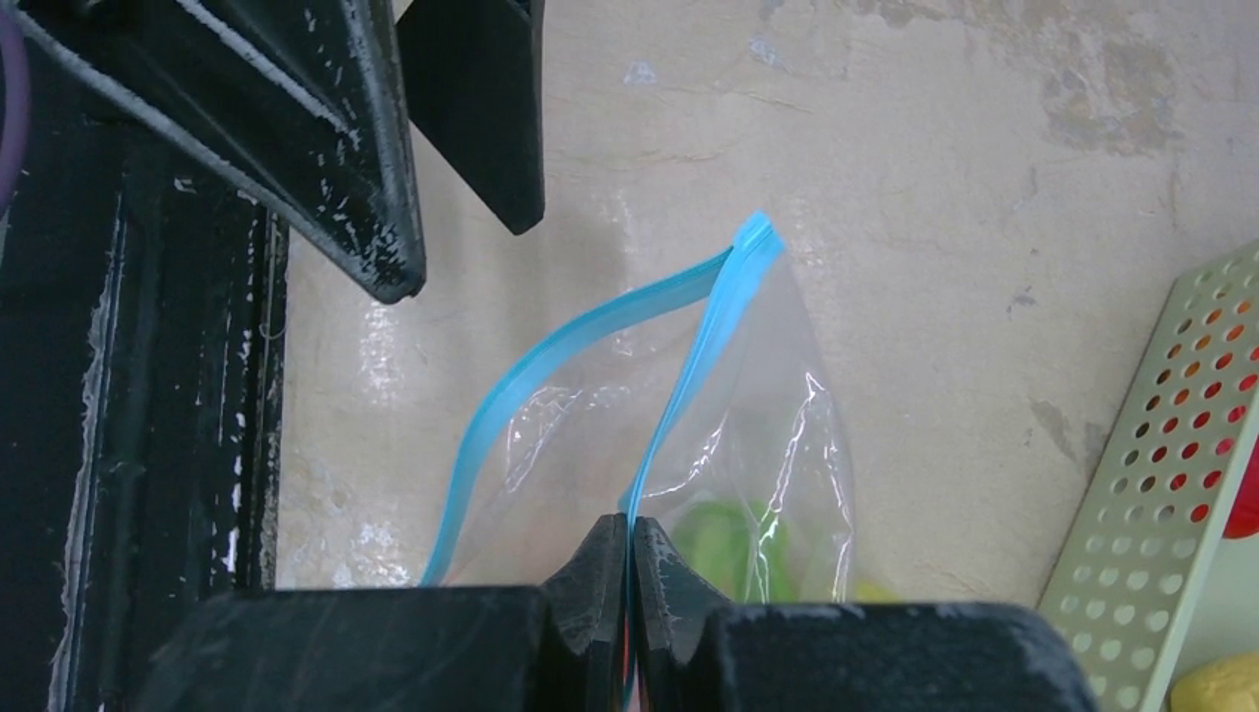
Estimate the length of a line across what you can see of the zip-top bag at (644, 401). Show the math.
Physical size ≈ 16.6 cm
Endpoints: (489, 393), (837, 412)
Size in the image = √((837 − 489)² + (412 − 393)²) = 349 px
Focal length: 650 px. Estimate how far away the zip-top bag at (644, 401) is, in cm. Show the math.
Depth = focal length × physical size / size in the image = 650 × 16.6 / 349 = 30.9 cm
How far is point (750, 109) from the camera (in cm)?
34.4
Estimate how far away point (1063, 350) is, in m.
0.33
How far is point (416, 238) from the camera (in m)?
0.14
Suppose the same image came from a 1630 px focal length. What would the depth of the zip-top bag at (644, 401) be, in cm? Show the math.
Depth = focal length × physical size / size in the image = 1630 × 16.6 / 349 = 77.5 cm
